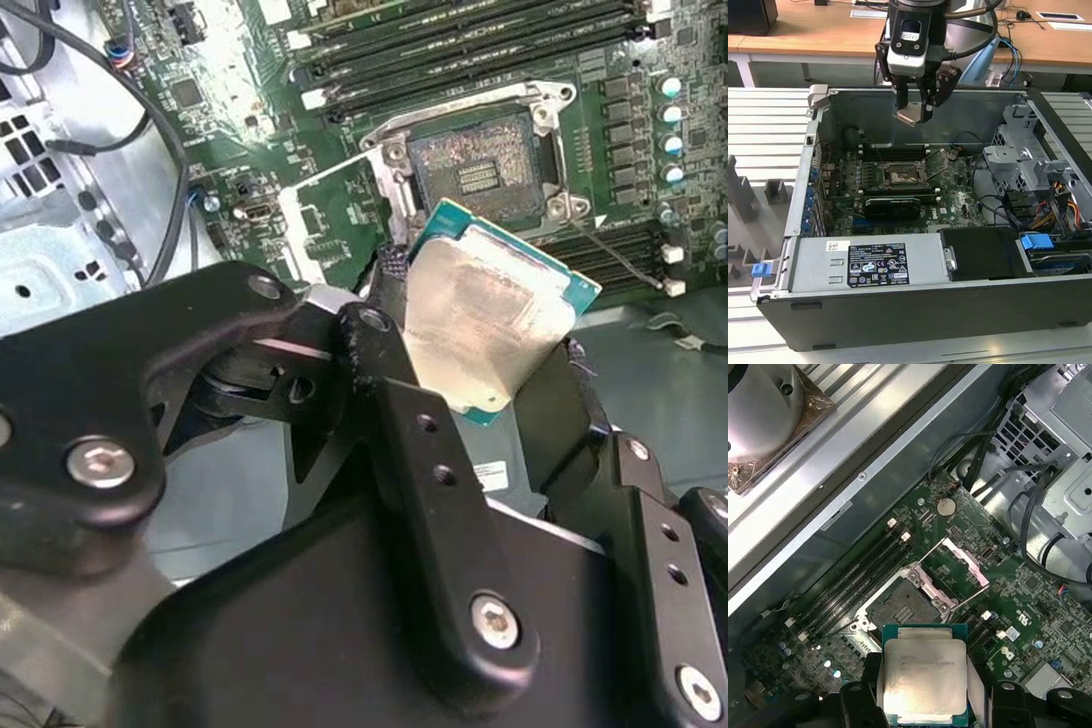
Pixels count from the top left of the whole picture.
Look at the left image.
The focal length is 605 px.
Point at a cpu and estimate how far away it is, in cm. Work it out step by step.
Pixel: (490, 326)
Edge pixels: (407, 276), (543, 356)
Apparent size = √((543 − 407)² + (356 − 276)²) = 158 px
True size ≈ 3.7 cm
Distance = focal length × true size / apparent size = 605 × 3.7 / 158 = 14.2 cm
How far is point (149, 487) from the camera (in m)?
0.062
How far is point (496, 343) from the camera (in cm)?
14.1
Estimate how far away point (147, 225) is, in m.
0.328
